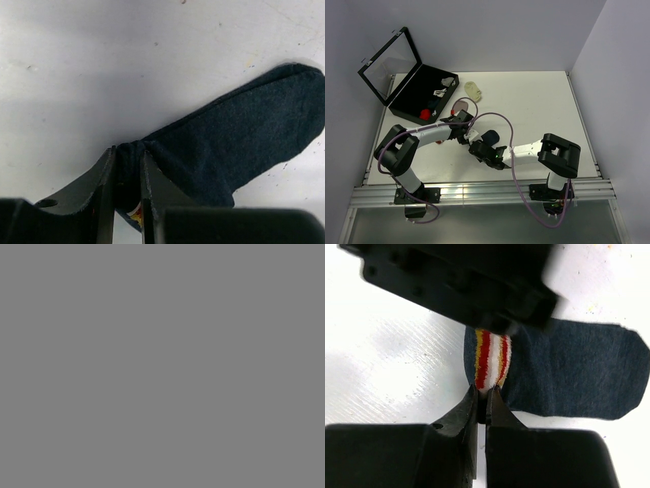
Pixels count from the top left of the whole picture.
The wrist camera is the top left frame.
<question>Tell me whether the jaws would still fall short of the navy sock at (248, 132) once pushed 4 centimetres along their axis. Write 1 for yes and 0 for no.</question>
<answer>0</answer>
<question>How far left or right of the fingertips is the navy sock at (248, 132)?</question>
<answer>3.1 inches right</answer>
